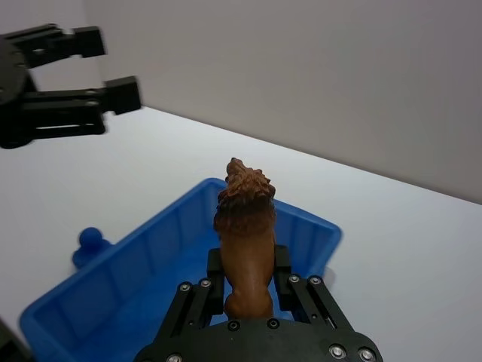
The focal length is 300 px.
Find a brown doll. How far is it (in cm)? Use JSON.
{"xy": [245, 218], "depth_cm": 15.3}
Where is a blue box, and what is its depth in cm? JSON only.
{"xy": [106, 312], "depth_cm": 28.9}
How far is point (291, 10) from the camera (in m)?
0.479
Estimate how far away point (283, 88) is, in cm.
55.2
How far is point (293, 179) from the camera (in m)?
0.499
